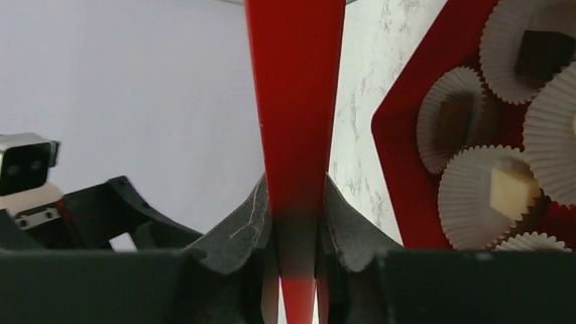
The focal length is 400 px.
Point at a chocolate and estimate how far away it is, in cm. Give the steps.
Position in the image: (546, 51)
Edges: (537, 87), (552, 31)
Apparent span = sqrt((552 - 537)^2 + (87 - 31)^2) = 58 px
Physical span: about 3.2 cm
Distance = focal length * physical span / apparent span = 400 * 3.2 / 58 = 22.1 cm
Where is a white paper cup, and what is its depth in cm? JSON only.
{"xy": [551, 1], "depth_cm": 22.1}
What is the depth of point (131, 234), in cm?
34.3
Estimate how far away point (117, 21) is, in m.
0.679
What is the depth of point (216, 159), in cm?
75.8
